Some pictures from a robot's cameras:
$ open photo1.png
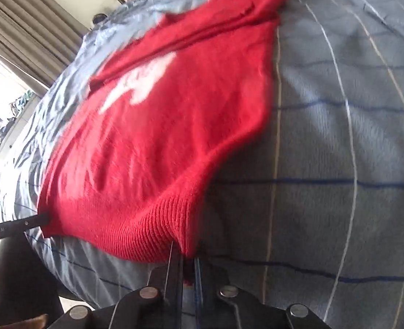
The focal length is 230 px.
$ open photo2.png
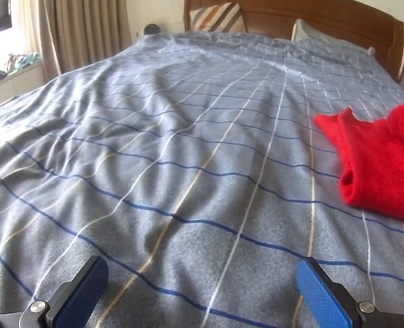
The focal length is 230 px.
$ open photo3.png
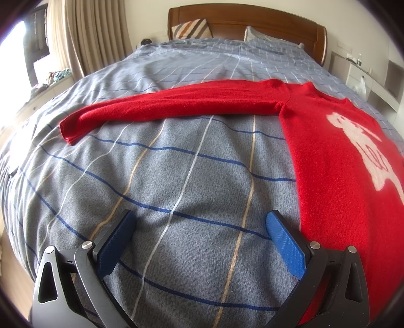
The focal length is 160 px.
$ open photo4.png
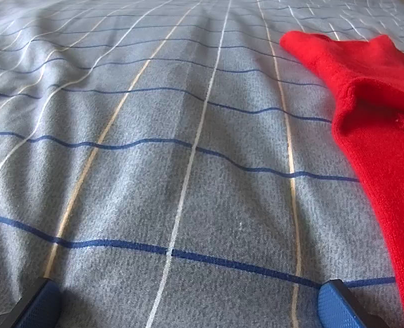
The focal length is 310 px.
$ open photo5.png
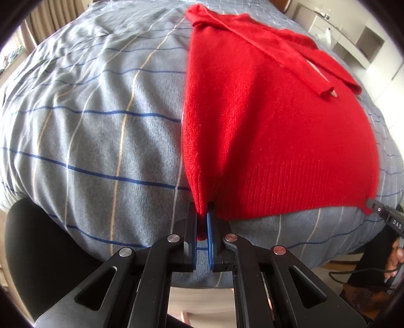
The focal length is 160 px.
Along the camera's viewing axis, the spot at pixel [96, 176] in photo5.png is 96 mm out.
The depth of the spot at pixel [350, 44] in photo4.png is 299 mm.
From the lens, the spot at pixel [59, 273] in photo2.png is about 104 mm away.
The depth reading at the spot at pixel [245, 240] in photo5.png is 74 mm.
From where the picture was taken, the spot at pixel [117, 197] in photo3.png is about 103 mm away.
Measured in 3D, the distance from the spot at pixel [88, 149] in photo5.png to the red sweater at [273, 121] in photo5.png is 151 mm.
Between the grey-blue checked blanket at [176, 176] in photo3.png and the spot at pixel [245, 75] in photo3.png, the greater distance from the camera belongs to the spot at pixel [245, 75] in photo3.png.
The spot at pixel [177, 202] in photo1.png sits 115 mm from the camera.
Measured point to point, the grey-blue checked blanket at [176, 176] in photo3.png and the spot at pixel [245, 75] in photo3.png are 318 mm apart.
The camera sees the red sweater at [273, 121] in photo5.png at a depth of 118 mm.
